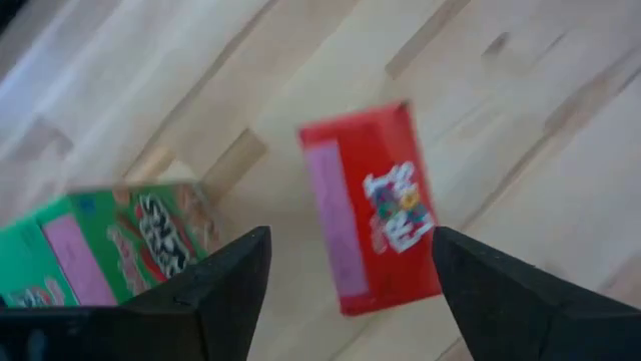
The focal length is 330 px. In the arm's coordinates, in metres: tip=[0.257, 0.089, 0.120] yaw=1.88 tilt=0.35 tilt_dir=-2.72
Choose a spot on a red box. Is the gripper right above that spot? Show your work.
Red box: pixel (376, 205)
Going straight down, the gripper lands at: (352, 235)
Gap right in the image ~ 0.009 m
Gap up in the image ~ 0.011 m
Image right, in the arm's axes = (cos(yaw), sin(yaw)) = (cos(1.88), sin(1.88)) = (-0.304, 0.953)
Image up, in the arm's axes = (-sin(yaw), cos(yaw)) = (-0.953, -0.304)
Move = gap right * image right + gap up * image up = 0.009 * (-0.304, 0.953) + 0.011 * (-0.953, -0.304) = (-0.013, 0.005) m
Goal = tip + move = (0.257, 0.089) + (-0.013, 0.005) = (0.244, 0.094) m
Distance to move = sqrt((-0.013)**2 + 0.005**2) = 0.014 m
Lined up (within 0.02 m)? 0.014 < 0.02, so yes
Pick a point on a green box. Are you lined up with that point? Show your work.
Green box: pixel (110, 246)
Going straight down, the gripper lands at: (352, 235)
Gap right in the image ~ -0.101 m
Gap up in the image ~ -0.008 m
Image right, in the arm's axes = (cos(yaw), sin(yaw)) = (cos(1.88), sin(1.88)) = (-0.304, 0.953)
Image up, in the arm's axes = (-sin(yaw), cos(yaw)) = (-0.953, -0.304)
Move = gap right * image right + gap up * image up = -0.101 * (-0.304, 0.953) + (-0.008) * (-0.953, -0.304) = (0.038, -0.094) m
Goal = tip + move = (0.257, 0.089) + (0.038, -0.094) = (0.295, -0.005) m
Distance to move = sqrt(0.038**2 + (-0.094)**2) = 0.101 m
Lined up (within 0.02 m)? 0.101 >= 0.02, so no
